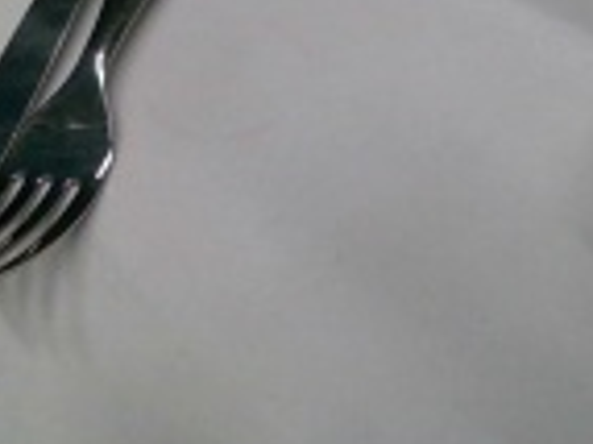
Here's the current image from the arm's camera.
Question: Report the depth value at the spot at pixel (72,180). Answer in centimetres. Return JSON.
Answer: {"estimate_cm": 18.6}

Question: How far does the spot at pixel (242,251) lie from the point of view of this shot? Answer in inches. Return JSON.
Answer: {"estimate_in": 6.9}

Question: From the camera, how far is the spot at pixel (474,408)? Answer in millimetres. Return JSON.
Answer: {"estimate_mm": 154}

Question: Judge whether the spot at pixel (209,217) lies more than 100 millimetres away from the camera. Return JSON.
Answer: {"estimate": true}

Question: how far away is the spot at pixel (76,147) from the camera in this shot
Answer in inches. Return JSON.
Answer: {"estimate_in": 7.5}

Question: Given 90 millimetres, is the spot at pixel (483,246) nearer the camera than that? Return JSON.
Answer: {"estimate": false}

